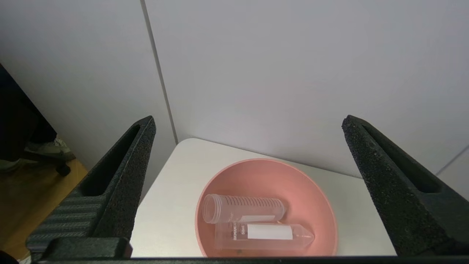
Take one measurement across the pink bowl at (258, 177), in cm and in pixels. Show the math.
Real span ≈ 14.7 cm
Edges: (196, 208), (330, 206)
Span in pixels = sqrt((330 - 196)^2 + (208 - 206)^2) = 134 px
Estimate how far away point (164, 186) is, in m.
0.379
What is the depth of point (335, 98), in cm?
28.8
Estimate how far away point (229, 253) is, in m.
0.281
